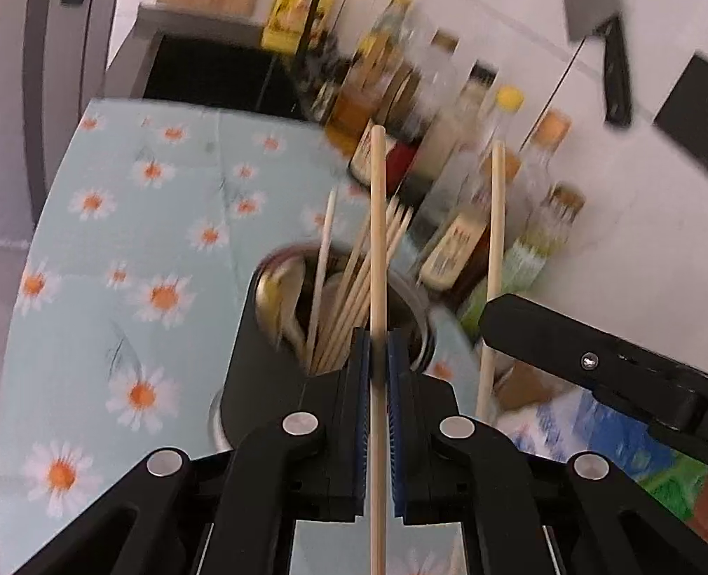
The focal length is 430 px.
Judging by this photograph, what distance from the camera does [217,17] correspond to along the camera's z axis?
0.897 m

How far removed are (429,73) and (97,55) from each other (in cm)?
93.0

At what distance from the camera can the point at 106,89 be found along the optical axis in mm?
589

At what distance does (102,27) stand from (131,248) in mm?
863

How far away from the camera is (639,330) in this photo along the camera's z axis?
352 millimetres

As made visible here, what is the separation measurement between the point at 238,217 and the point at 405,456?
1.512 feet

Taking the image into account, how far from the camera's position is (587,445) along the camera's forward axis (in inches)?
13.31

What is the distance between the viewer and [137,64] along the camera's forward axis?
684mm

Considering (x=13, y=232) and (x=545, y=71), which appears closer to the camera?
(x=545, y=71)

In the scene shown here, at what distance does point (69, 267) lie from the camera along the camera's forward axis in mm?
359

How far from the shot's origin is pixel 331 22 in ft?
3.242

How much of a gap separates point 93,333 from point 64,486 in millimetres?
140

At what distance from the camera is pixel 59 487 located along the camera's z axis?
0.234 meters

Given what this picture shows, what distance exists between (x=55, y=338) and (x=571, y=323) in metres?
0.376

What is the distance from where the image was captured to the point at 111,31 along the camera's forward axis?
85.0 centimetres

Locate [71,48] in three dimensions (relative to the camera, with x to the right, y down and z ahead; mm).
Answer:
(-771, -599, 841)

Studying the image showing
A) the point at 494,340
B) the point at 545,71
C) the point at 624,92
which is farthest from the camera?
the point at 545,71

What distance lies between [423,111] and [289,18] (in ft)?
2.003

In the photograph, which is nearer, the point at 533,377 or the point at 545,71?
the point at 533,377

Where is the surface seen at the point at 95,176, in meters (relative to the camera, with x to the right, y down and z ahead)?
(-0.320, -0.126, 0.451)

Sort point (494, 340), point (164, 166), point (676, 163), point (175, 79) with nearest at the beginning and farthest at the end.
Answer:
1. point (494, 340)
2. point (676, 163)
3. point (164, 166)
4. point (175, 79)

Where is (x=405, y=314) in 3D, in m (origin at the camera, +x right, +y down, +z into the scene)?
(0.031, 0.017, 0.263)
